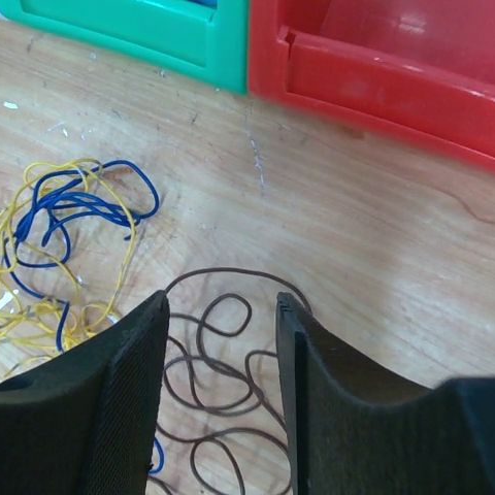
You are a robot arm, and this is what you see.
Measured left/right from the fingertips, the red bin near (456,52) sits 0.089 meters to the right.
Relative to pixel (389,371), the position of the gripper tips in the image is higher.
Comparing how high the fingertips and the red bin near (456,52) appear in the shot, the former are lower.
